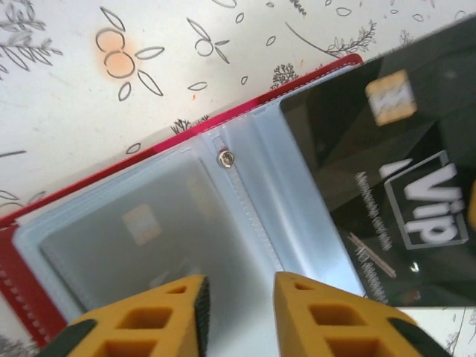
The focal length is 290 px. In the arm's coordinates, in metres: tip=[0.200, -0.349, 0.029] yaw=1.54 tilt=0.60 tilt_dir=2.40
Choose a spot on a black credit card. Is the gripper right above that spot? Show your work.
Black credit card: pixel (384, 133)
Where the gripper would land: (227, 276)
Gap right in the picture ≈ 0.030 m
Gap up in the picture ≈ 0.046 m
Picture right, in the arm's axes = (cos(yaw), sin(yaw)) = (cos(1.54), sin(1.54)) = (0.031, 1.000)
Picture up, in the arm's axes = (-sin(yaw), cos(yaw)) = (-1.000, 0.031)
Move = gap right · picture right + gap up · picture up = 0.030 · (0.031, 1.000) + 0.046 · (-1.000, 0.031) = (-0.045, 0.031) m
Goal = tip + move = (0.200, -0.349) + (-0.045, 0.031) = (0.155, -0.318) m
Distance to move = √((-0.045)² + 0.031²) = 0.055 m
Lined up (within 0.02 m)? 0.055 ≥ 0.02, so no
